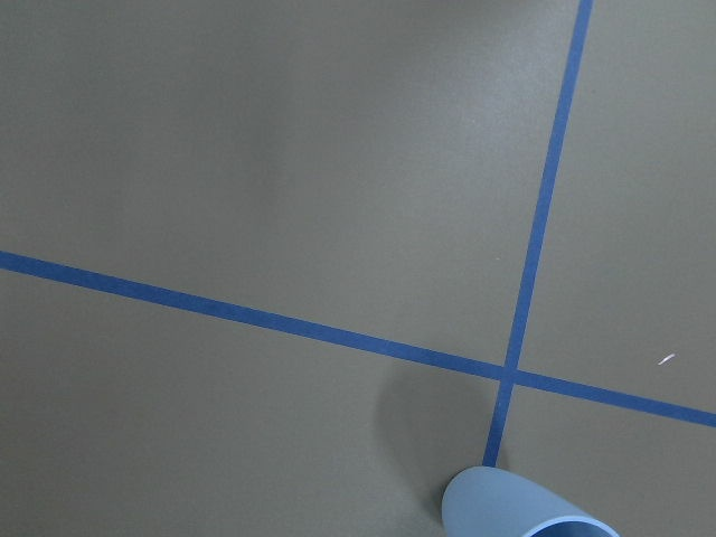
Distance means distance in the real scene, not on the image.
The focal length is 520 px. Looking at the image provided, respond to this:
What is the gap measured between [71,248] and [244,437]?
0.513 feet

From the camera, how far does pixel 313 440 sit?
1.106 feet

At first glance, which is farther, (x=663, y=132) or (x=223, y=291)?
(x=663, y=132)

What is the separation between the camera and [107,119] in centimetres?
31.6

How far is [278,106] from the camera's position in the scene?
335mm

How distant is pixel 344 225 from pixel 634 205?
0.216 m

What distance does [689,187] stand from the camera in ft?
1.275

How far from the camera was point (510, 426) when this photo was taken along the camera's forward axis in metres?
0.361

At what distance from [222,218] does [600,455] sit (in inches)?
12.26

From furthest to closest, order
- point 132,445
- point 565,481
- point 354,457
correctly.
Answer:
point 565,481
point 354,457
point 132,445

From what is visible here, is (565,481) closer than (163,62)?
No

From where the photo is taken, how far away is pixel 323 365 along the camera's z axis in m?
0.338

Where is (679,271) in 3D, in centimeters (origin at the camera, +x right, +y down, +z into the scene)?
(23.9, 0.0, 38.7)

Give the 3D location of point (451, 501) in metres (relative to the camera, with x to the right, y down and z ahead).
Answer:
(0.058, 0.144, 0.326)

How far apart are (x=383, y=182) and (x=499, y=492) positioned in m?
0.203

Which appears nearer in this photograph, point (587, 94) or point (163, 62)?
point (163, 62)

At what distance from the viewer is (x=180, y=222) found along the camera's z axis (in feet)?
1.060

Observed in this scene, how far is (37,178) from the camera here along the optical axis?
309mm

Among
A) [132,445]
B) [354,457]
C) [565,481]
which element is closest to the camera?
[132,445]

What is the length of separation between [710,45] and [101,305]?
473 mm

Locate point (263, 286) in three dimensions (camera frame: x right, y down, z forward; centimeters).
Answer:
(-6.1, 1.0, 33.2)

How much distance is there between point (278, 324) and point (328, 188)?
9.4 centimetres

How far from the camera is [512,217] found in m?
0.363
